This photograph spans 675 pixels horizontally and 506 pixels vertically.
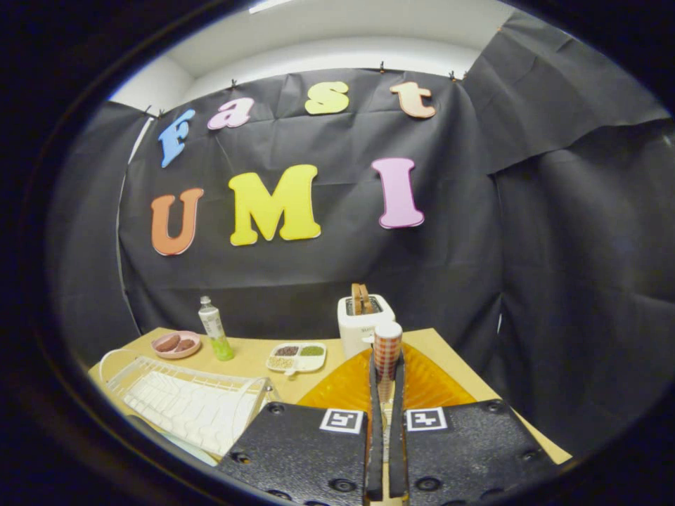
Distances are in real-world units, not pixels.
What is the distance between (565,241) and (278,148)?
40.74 inches

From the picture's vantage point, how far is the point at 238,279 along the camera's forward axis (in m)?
0.780

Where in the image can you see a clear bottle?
(214, 336)

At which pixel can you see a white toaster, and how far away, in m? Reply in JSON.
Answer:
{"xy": [363, 320], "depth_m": 0.440}

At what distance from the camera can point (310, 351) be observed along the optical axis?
1.909ft

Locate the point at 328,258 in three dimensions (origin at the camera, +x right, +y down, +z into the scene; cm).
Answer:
(-3.1, 2.0, 78.1)

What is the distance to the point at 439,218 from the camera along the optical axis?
0.779 metres

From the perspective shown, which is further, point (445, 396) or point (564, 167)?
point (564, 167)

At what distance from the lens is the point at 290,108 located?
0.767 meters

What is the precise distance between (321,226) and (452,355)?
0.614m

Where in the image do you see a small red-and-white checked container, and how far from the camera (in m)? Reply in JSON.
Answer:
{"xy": [387, 341], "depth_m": 0.095}

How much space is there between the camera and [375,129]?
30.27 inches

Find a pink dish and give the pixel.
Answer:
(176, 344)

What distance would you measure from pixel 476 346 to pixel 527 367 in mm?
289

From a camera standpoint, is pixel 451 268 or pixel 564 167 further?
pixel 451 268

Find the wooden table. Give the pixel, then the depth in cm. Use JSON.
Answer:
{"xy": [254, 355], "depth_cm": 58.4}

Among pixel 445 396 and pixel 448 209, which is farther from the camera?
pixel 448 209

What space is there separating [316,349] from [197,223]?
69.7 cm

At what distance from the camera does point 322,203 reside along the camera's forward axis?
782mm

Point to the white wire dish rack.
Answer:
[190,402]

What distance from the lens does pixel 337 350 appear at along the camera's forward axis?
1.944 feet

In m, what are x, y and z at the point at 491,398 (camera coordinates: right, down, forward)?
(0.264, 0.316, 0.258)

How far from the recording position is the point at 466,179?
2.478 ft
